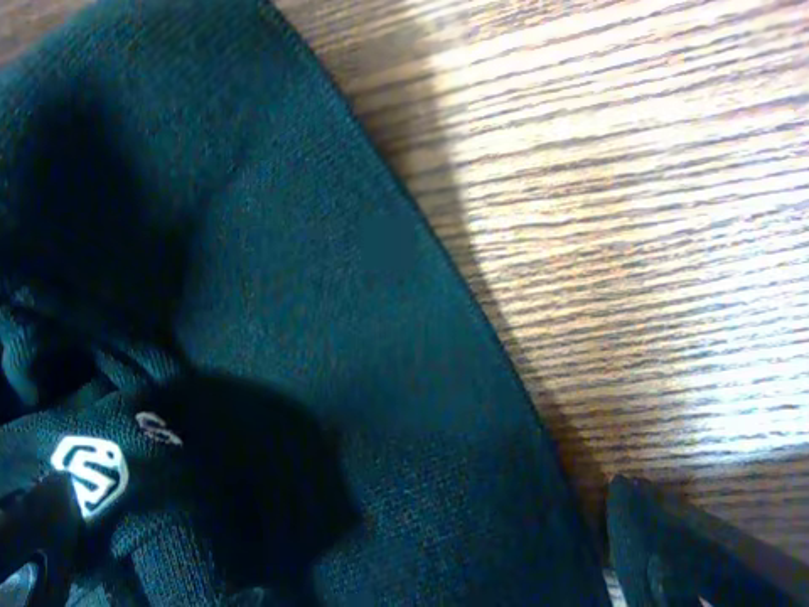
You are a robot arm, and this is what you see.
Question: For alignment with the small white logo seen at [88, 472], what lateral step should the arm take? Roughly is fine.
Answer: left 47 mm

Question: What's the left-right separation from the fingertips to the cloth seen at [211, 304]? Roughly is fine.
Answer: left 28 mm

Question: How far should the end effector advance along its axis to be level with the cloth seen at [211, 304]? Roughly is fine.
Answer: 24 mm

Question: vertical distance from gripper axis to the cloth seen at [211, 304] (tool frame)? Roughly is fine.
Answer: up 27 mm

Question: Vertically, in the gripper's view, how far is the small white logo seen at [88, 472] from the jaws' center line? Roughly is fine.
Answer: up 3 mm

